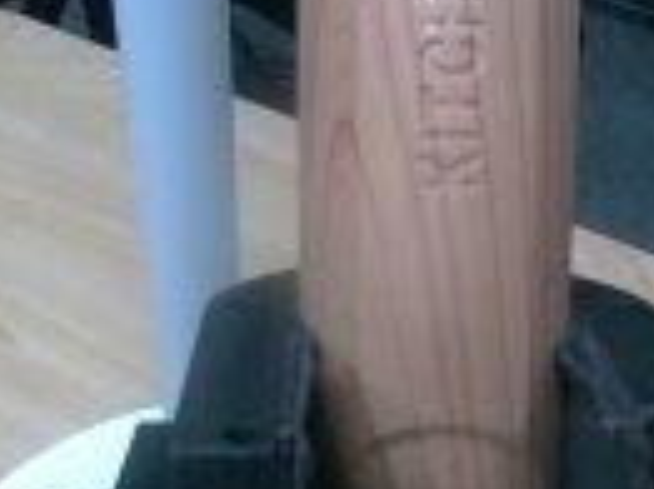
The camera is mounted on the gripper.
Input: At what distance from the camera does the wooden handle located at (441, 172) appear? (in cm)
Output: 9.1 cm.
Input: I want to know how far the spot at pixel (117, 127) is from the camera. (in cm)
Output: 56.5 cm.
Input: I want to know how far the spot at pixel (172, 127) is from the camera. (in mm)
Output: 191 mm.
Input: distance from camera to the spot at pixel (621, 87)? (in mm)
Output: 1730 mm.
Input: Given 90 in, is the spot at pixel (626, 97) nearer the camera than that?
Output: Yes.
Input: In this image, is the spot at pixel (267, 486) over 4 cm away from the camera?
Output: Yes.
